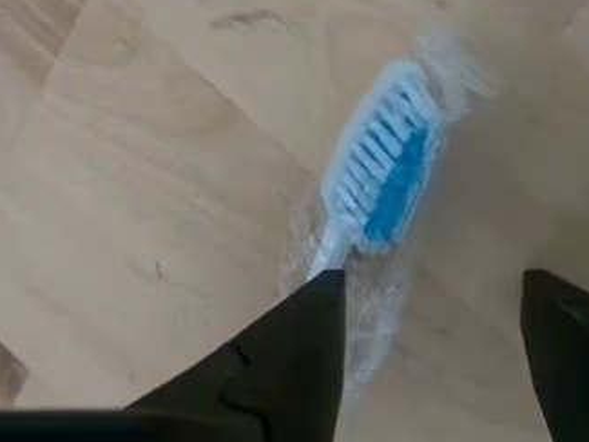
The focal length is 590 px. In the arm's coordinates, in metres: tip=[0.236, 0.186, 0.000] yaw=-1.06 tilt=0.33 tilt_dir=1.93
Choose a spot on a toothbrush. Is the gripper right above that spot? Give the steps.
Toothbrush: pixel (381, 180)
Where the gripper would land: (432, 290)
Offset right in the image ≈ -0.008 m
Offset up in the image ≈ 0.022 m
Image right, in the arm's axes = (cos(yaw), sin(yaw)) = (cos(-1.06), sin(-1.06)) = (0.489, -0.872)
Image up, in the arm's axes = (-sin(yaw), cos(yaw)) = (0.872, 0.489)
Move = offset right * image right + offset up * image up = -0.008 * (0.489, -0.872) + 0.022 * (0.872, 0.489) = (0.015, 0.018) m
Goal = tip + move = (0.236, 0.186) + (0.015, 0.018) = (0.251, 0.204) m
Distance to move = sqrt(0.015^2 + 0.018^2) = 0.023 m
Lined up (within 0.02 m)? 0.023 >= 0.02, so no
